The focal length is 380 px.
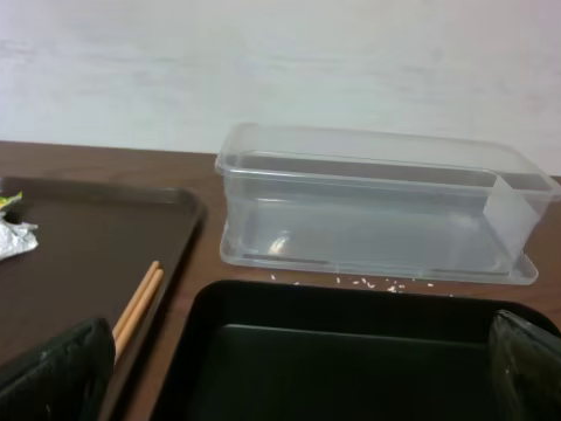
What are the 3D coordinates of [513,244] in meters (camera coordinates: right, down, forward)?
(0.241, 0.035, 0.381)

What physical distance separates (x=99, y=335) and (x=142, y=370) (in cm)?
21.0

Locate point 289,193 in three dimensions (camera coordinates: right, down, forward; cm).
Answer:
(0.8, -1.6, 34.7)

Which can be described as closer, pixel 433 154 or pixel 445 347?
pixel 445 347

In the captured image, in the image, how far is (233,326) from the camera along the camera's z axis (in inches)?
12.22

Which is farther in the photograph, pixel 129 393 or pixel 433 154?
pixel 433 154

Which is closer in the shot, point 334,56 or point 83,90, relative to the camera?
point 334,56

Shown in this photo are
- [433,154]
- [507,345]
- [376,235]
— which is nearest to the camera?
[507,345]

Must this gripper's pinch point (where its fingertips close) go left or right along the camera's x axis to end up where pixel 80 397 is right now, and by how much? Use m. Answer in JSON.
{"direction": "left", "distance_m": 0.048}

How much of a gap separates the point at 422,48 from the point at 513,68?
13.8cm

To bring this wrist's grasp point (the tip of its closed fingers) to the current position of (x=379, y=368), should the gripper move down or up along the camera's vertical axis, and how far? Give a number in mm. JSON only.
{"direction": "down", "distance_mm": 85}

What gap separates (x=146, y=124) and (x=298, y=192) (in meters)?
0.37

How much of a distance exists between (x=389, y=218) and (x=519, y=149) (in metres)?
0.30

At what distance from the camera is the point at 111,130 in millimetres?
616

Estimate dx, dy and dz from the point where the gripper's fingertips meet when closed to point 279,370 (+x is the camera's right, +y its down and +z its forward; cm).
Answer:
(-0.3, 8.3, 18.3)

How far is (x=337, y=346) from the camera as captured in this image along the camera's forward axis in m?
0.30

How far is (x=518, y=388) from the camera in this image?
75 millimetres

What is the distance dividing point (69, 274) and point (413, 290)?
324mm

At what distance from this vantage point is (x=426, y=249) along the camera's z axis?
41.3cm

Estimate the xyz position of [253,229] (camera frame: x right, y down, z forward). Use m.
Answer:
(-0.030, 0.021, 0.422)

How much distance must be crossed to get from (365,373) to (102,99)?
0.55 m

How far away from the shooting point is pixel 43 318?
1.029 feet

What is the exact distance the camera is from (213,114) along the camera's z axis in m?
0.59

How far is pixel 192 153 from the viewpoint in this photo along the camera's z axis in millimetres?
620

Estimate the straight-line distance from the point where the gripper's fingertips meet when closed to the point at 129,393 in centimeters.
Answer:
21.6

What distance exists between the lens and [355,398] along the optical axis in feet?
0.86

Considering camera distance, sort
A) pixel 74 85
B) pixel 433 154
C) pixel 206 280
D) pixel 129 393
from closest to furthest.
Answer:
pixel 129 393, pixel 206 280, pixel 433 154, pixel 74 85
